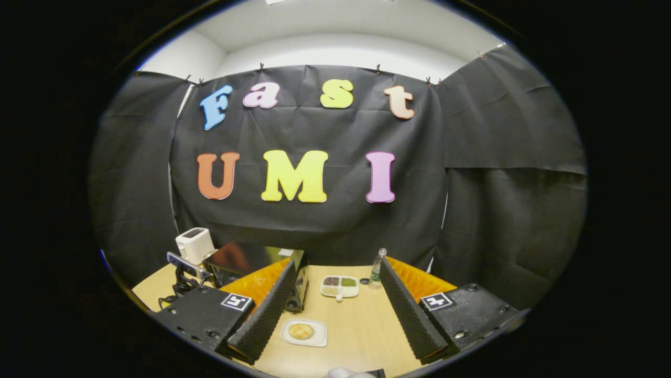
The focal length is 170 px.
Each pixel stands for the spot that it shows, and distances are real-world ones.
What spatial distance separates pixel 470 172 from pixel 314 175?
2.782 ft

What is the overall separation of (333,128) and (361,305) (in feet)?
3.18

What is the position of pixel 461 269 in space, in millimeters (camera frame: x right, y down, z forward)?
(700, 487, 643)

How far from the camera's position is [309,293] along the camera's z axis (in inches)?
22.54

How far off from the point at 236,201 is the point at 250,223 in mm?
162

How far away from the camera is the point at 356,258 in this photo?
0.89 meters

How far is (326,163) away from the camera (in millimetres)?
875

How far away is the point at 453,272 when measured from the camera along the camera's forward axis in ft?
2.28

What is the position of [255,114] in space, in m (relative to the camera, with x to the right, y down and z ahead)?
(-0.470, -0.512, 0.792)

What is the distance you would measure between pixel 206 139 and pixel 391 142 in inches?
44.18

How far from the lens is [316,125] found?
0.85 m

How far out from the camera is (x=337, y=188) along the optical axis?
876 mm

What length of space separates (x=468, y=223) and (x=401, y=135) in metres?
0.68

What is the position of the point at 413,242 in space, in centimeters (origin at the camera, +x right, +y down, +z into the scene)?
(47.6, 34.6, 90.9)

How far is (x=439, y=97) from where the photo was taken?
2.712ft

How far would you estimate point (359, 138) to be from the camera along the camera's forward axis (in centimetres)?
86.6

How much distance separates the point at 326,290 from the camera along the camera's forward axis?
0.58 m

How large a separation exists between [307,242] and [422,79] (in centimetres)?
152.1
